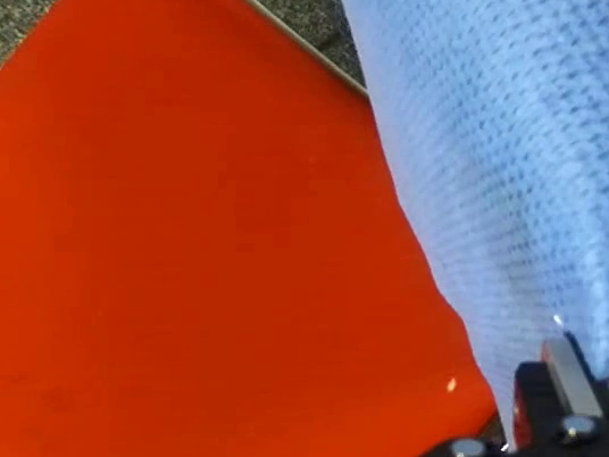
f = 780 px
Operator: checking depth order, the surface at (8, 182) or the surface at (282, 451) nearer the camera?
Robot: The surface at (282, 451).
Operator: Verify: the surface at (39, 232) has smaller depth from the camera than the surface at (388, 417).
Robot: No.
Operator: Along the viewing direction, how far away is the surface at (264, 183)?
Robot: 55.4 cm.
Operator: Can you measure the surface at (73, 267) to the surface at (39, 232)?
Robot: 3.6 cm.
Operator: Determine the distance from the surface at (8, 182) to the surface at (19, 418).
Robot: 16.7 cm.
